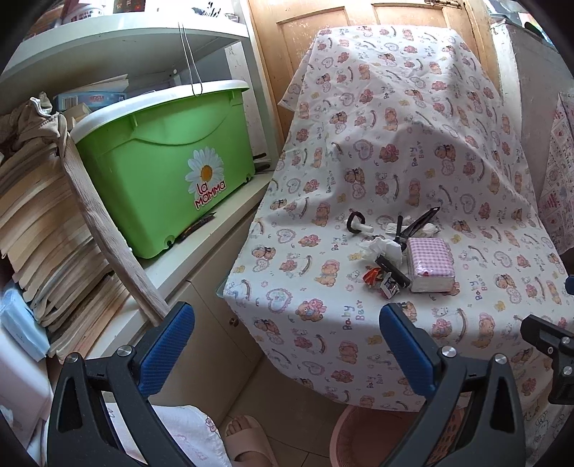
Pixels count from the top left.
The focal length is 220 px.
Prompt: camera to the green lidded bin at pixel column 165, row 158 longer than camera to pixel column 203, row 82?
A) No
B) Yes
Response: A

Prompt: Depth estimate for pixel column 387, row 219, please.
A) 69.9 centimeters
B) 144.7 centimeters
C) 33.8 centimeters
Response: C

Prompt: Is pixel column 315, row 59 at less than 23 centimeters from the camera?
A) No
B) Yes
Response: A

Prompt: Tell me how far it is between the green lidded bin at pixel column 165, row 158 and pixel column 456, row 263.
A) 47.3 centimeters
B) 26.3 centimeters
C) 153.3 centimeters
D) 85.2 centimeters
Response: A

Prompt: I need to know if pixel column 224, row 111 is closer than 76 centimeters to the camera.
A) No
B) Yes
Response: B

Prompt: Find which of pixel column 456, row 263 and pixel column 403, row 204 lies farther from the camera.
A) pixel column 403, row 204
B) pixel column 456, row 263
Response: A

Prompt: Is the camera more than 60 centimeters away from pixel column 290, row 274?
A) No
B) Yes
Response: A

